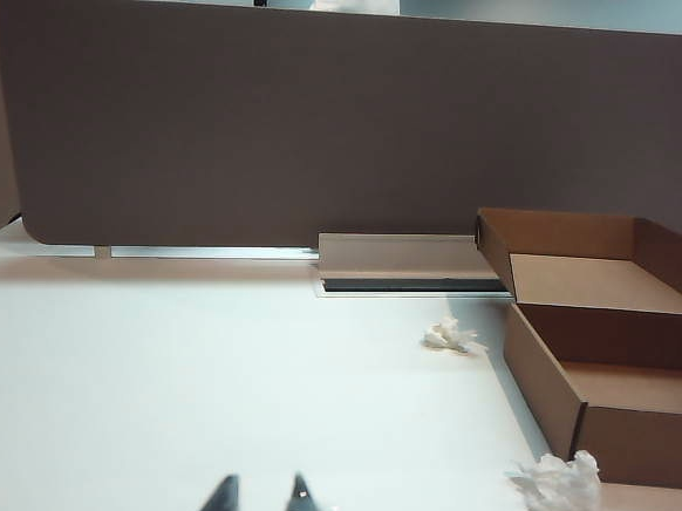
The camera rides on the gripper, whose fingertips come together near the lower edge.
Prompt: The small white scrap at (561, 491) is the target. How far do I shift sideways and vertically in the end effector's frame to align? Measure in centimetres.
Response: 16.7 centimetres right, then 21.1 centimetres down

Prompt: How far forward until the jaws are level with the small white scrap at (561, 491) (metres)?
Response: 0.177 metres

